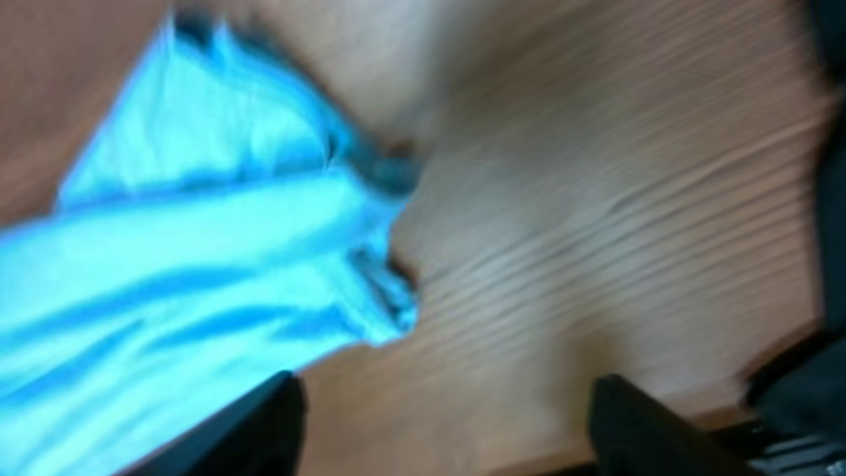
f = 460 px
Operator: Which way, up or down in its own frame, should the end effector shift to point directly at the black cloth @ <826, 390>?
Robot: Move down.
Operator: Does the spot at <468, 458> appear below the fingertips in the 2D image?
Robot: Yes.
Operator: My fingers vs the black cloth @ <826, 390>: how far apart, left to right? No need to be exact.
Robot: It comes to 223 mm right.
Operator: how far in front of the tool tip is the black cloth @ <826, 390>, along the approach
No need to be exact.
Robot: 132 mm forward.
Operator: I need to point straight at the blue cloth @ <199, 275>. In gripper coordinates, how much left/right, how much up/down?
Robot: Move the gripper 137 mm left and 55 mm down.
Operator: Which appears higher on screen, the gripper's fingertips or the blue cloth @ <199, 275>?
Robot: The blue cloth @ <199, 275> is higher in the image.
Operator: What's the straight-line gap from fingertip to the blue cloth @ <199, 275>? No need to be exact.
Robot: Around 206 mm to the blue cloth @ <199, 275>.
